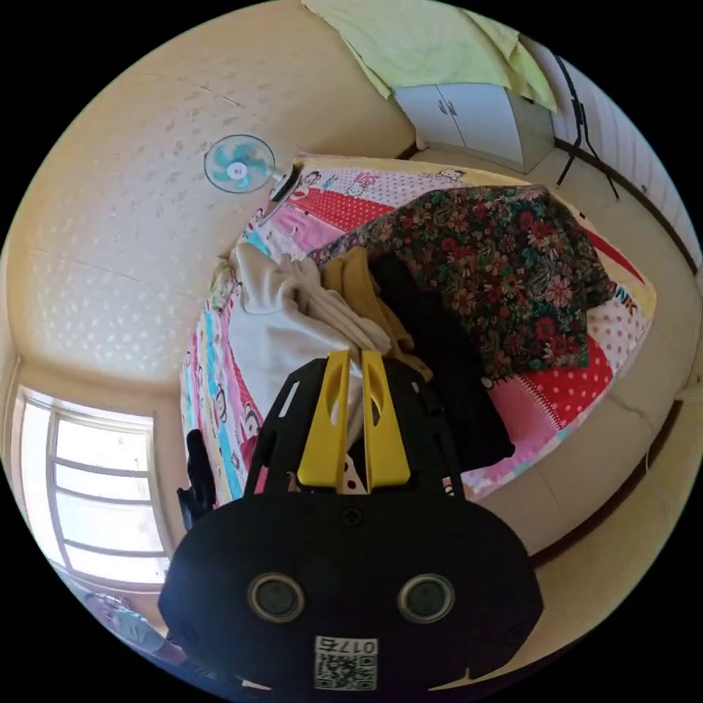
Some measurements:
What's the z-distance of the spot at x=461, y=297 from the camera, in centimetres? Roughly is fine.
23 cm
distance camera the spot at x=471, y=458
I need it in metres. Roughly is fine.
0.18 m
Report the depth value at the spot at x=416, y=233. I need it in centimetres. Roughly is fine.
27 cm
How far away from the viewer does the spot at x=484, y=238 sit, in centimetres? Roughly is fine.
21 cm
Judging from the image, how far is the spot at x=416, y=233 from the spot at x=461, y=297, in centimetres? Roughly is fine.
13 cm
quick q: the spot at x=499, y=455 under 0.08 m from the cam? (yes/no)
No
